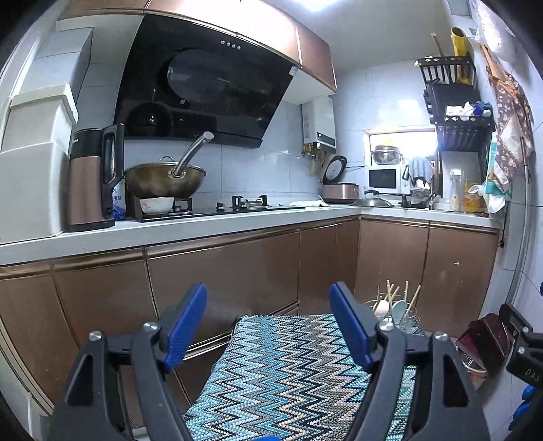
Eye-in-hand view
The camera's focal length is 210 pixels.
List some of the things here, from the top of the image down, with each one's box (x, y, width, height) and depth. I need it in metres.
black range hood: [115, 15, 181, 133], 0.615 m
white water heater: [302, 96, 34, 57], 1.531 m
brown wok: [125, 132, 89, 67], 0.630 m
rice cooker: [321, 155, 38, 49], 1.618 m
white microwave: [364, 164, 47, 31], 1.421 m
gas stove: [127, 195, 173, 27], 0.799 m
white bowl: [140, 197, 34, 17], 0.558 m
white bowl: [374, 300, 16, 18], 0.420 m

